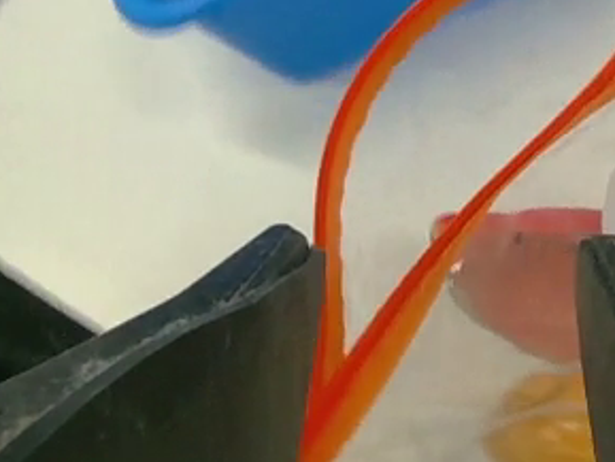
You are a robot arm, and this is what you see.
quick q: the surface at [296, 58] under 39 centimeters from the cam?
No
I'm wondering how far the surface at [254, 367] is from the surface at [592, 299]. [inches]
Somewhere around 2 inches.
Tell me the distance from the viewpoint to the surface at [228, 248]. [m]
Its depth is about 0.55 meters.
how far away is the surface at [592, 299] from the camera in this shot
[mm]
132 millimeters.
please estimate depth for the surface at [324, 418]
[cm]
I'd estimate 21 centimeters.
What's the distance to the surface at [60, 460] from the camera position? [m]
Its depth is about 0.07 meters.
